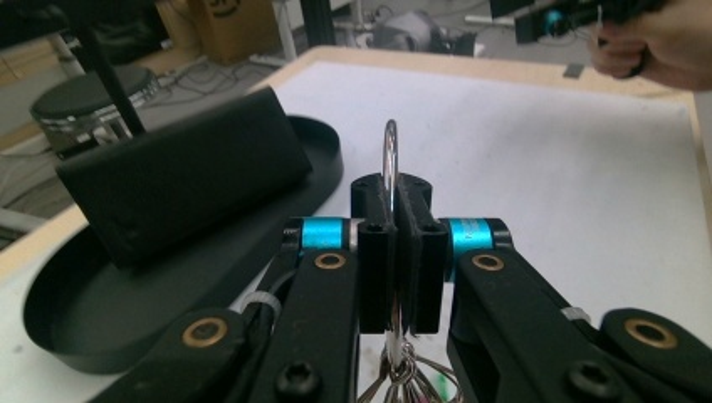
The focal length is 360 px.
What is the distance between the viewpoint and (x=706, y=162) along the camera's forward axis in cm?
32.2

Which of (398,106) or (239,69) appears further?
(239,69)

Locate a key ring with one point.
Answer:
(390, 155)

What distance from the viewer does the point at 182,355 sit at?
53 millimetres

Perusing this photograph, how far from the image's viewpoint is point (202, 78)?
7.743 ft

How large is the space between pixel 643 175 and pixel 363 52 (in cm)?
49.0

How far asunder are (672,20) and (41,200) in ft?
6.711

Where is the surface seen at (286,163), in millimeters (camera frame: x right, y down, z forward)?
(-65, -35, 348)

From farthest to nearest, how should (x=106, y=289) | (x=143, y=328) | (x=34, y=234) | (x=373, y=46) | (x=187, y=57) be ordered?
1. (x=187, y=57)
2. (x=373, y=46)
3. (x=34, y=234)
4. (x=106, y=289)
5. (x=143, y=328)

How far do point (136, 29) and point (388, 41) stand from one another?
1692mm

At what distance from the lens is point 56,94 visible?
0.985 metres

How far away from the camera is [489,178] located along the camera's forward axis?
0.338 meters

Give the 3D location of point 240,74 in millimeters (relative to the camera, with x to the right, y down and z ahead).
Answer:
(-724, -799, 2314)

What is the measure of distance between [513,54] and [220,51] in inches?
73.13

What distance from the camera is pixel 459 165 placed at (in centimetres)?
35.7

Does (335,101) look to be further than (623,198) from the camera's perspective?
Yes

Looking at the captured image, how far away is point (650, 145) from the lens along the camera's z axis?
348 millimetres

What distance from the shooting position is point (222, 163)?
323mm
